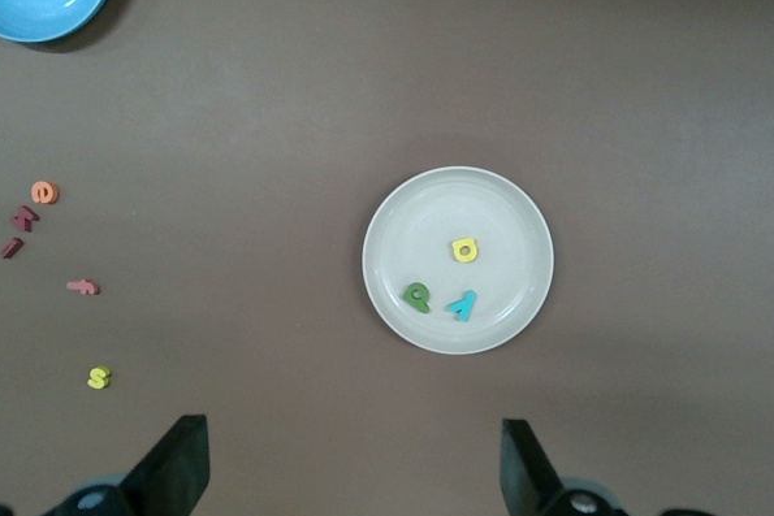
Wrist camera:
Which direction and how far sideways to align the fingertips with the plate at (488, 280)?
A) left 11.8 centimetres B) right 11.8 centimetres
B
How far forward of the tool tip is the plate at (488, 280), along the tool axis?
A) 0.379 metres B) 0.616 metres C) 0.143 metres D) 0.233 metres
A
